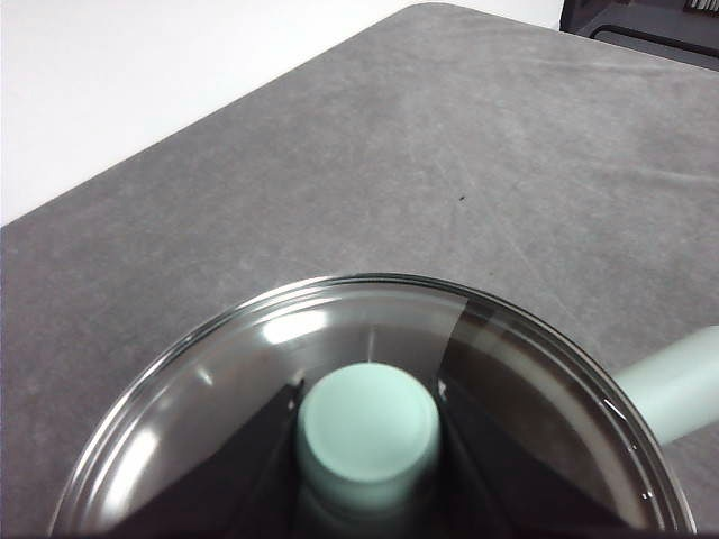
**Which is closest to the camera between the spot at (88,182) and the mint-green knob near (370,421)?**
The mint-green knob near (370,421)

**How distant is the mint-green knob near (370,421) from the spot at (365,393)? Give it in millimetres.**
7 mm

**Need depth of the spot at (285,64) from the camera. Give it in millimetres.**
600 mm

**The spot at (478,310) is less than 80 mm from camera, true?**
No

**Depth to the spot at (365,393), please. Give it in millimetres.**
106 mm

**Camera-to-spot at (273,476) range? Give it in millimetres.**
89 mm

